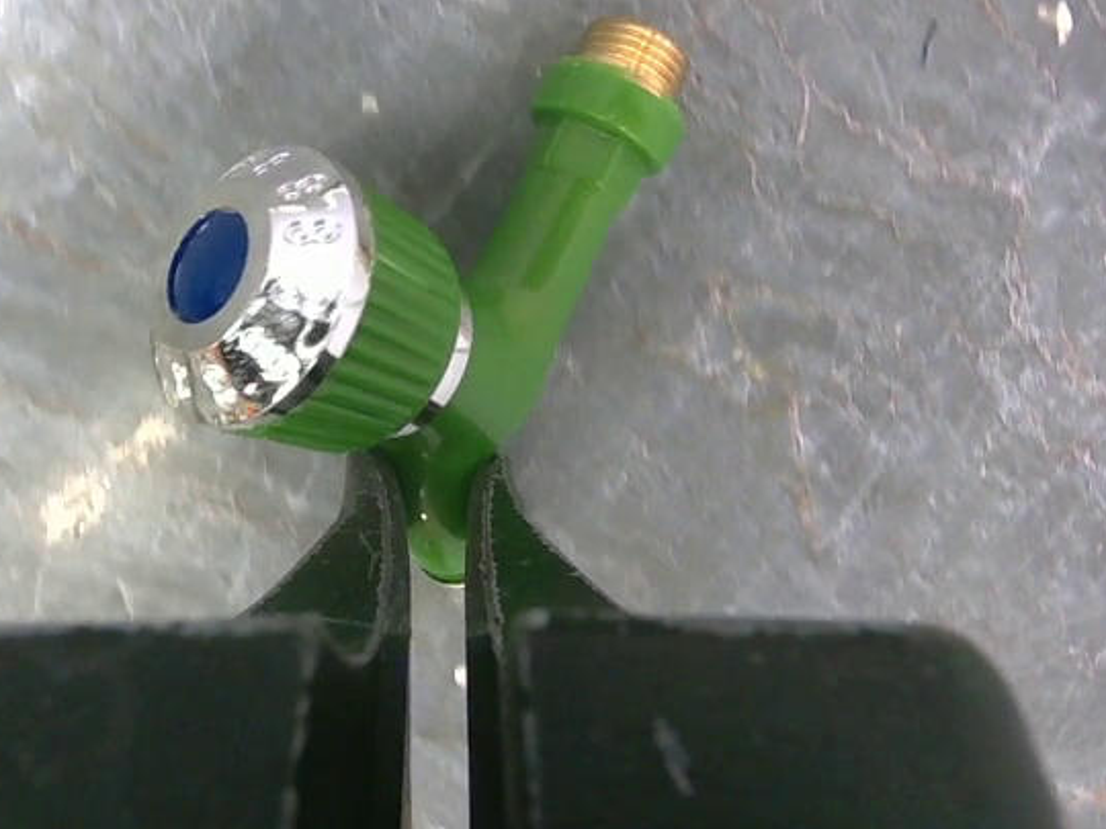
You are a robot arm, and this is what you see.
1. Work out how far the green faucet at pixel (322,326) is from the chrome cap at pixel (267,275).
about 0.9 cm
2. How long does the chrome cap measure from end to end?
about 3.7 cm
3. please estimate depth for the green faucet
about 9.6 cm
